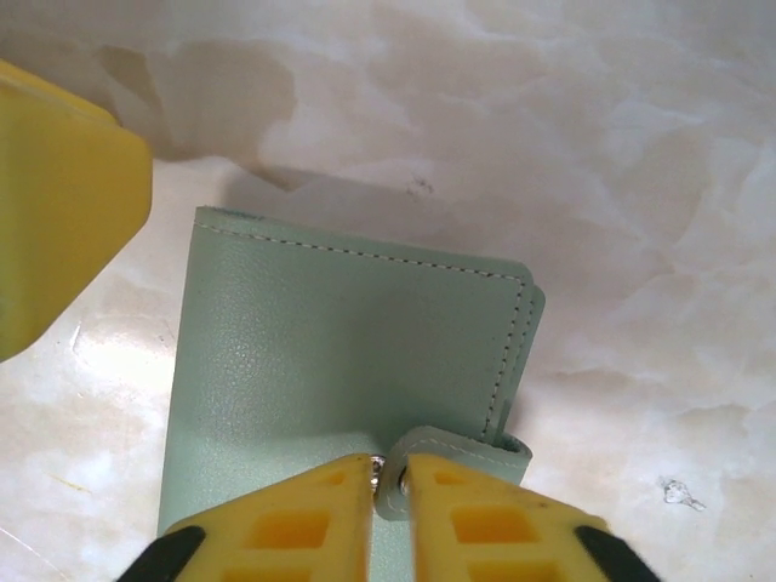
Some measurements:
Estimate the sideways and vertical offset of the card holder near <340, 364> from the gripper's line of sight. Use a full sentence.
Move 1.1 centimetres to the left and 1.6 centimetres up to align with the card holder near <340, 364>.
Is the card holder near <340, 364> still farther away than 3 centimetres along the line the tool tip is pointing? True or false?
False
